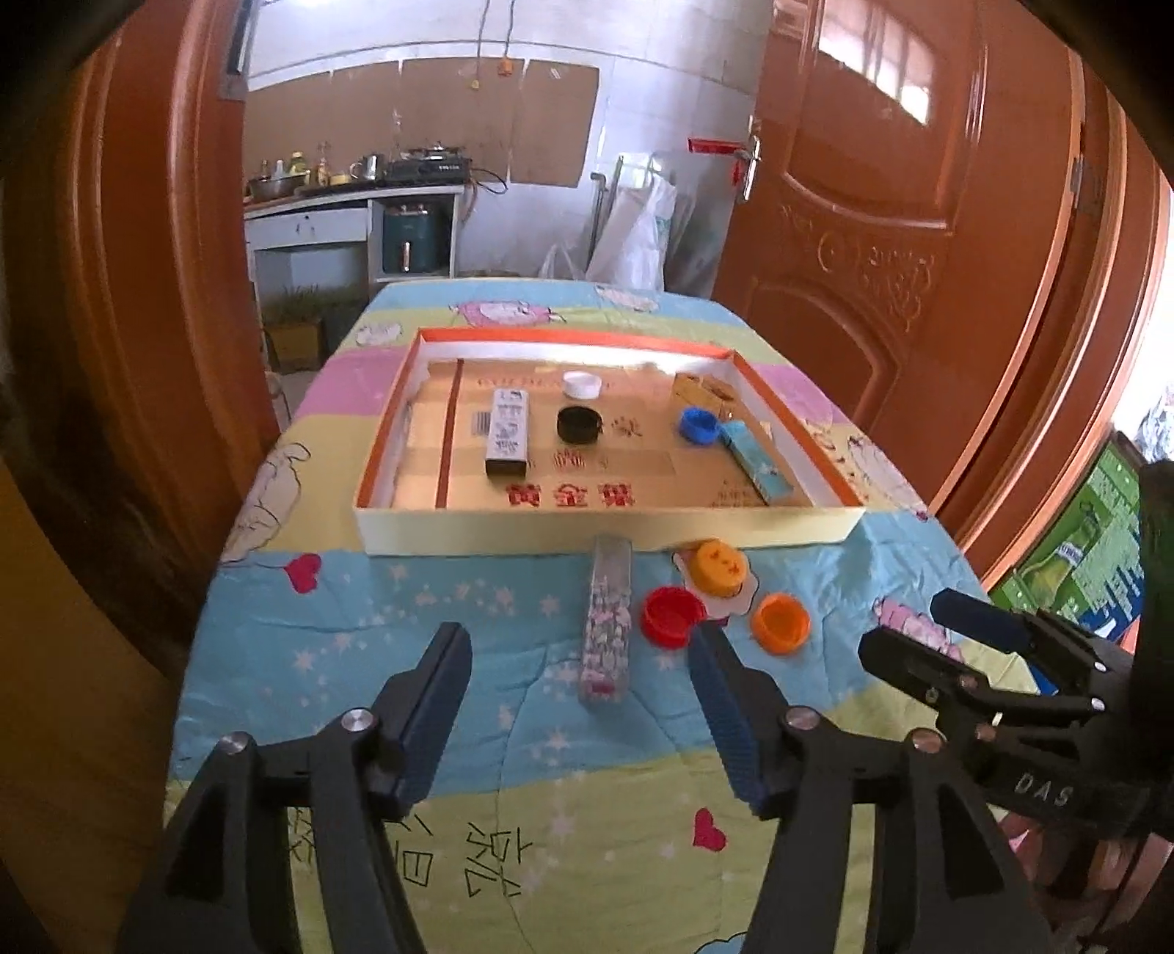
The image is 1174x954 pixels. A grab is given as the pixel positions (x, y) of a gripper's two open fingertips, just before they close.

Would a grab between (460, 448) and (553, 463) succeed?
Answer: Yes

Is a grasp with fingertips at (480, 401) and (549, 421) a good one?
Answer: Yes

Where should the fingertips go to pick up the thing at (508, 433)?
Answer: [[474, 433], [542, 437]]

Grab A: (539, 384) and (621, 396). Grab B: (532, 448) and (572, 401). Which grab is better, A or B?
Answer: A

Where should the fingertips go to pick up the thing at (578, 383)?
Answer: [[548, 386], [612, 397]]

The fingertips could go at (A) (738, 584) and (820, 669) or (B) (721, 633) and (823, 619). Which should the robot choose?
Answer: B

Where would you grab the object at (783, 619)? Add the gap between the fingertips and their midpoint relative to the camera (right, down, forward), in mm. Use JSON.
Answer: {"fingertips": [[727, 619], [821, 632]], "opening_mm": 58, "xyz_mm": [100, 58, 212]}

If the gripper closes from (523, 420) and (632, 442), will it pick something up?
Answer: No

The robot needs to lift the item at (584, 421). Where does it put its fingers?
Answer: [[540, 426], [614, 438]]

